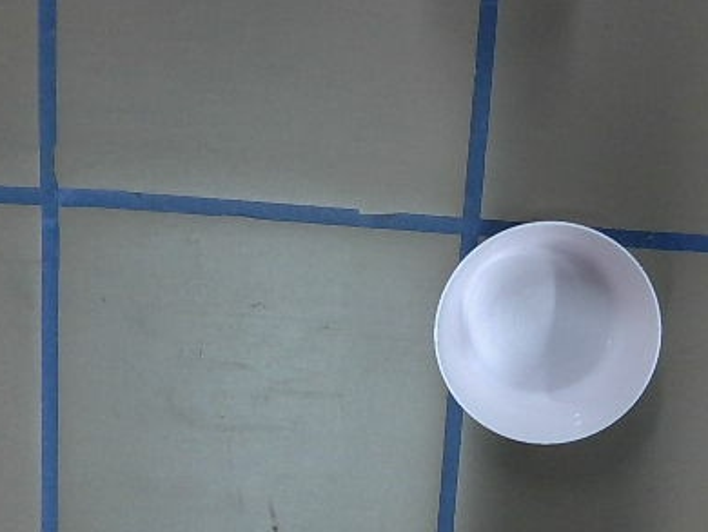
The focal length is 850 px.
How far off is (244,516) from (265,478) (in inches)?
1.10

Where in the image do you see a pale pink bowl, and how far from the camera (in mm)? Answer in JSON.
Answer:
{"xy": [549, 333], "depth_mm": 469}

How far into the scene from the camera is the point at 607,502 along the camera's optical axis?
0.48 m

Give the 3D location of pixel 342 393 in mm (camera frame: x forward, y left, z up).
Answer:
(494, 7, -74)

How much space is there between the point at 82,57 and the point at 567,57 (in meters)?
0.26

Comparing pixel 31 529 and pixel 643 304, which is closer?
pixel 643 304

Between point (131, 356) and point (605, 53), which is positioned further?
point (131, 356)

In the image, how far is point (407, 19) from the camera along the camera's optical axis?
0.46m

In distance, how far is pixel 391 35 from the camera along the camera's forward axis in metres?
0.47

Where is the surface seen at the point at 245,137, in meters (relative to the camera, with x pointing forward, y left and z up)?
(0.484, 0.059, 0.071)

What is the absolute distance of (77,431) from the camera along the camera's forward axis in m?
0.52

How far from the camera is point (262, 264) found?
0.49 meters

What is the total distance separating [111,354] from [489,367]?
218mm

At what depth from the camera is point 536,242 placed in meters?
0.46

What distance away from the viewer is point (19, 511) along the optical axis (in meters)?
0.53

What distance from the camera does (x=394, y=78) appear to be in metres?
0.47

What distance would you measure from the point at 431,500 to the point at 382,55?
256 millimetres

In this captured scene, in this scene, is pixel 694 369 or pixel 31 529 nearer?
pixel 694 369
